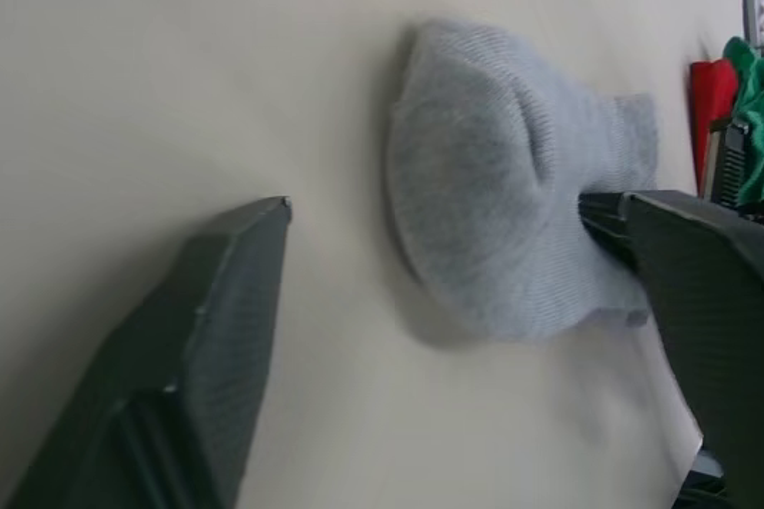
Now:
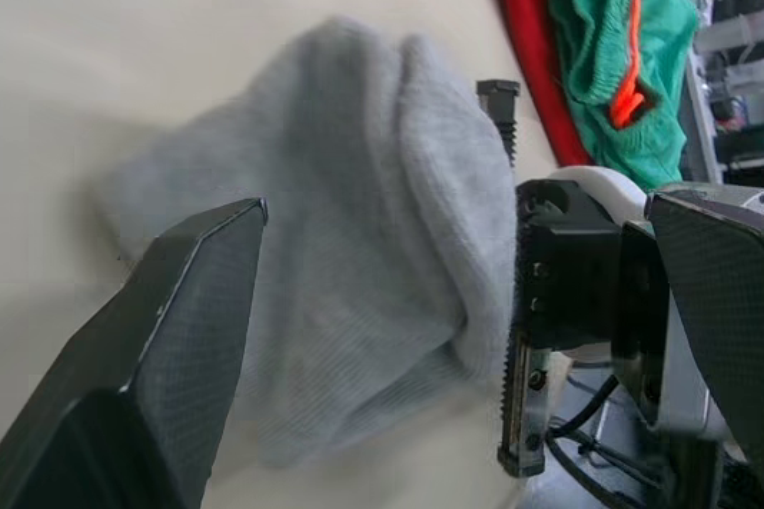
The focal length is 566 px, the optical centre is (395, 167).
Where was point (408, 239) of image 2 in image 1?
moved
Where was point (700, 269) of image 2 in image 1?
on the gripper
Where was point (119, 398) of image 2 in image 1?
on the gripper
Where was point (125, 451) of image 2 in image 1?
on the gripper
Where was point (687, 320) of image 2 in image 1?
on the gripper
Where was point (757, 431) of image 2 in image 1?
on the gripper
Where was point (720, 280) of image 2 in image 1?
on the gripper
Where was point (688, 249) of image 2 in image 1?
on the gripper
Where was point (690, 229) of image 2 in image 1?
on the gripper
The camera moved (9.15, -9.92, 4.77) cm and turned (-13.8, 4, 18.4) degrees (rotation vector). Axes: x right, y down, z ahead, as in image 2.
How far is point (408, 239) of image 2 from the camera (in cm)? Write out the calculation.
Same point in image 1: it moved, so can't triangulate
Estimated depth ≈ 11.9 cm
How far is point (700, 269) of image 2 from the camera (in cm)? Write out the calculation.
Same point in image 1: it moves with the camera, so can't triangulate
Estimated depth ≈ 8.5 cm
